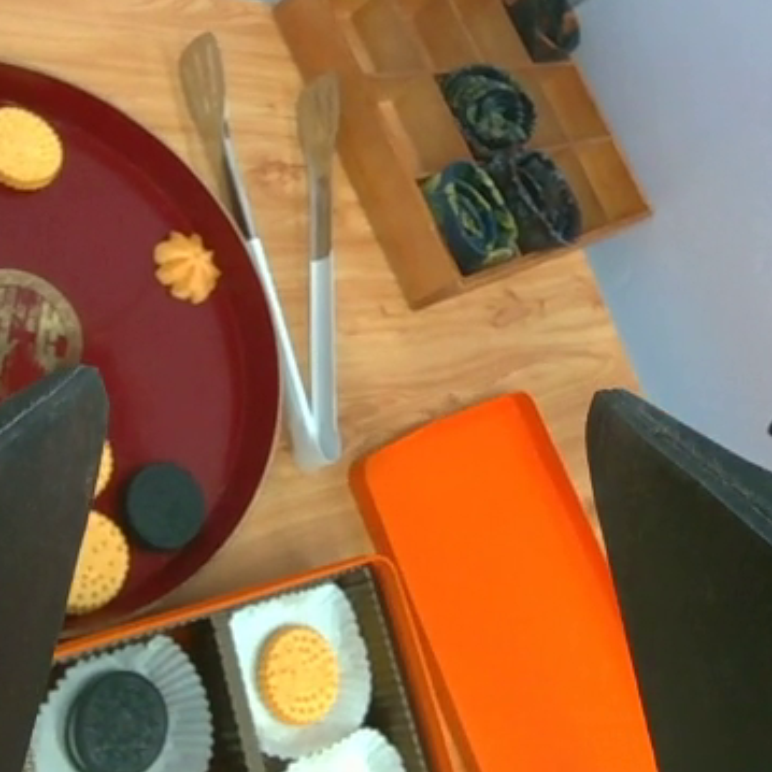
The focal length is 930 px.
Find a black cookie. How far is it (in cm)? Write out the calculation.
Pixel: (117, 725)
Opposite edges: (65, 727), (166, 727)
Size in the image = 166 − 65 = 101 px
True size ≈ 4.7 cm
Distance from the camera = focal length × true size / size in the image = 930 × 4.7 / 101 = 43.3 cm
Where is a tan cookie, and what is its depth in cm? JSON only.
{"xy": [299, 669], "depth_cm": 48.9}
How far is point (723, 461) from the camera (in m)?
0.11
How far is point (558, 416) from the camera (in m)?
0.76
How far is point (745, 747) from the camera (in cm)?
8.9
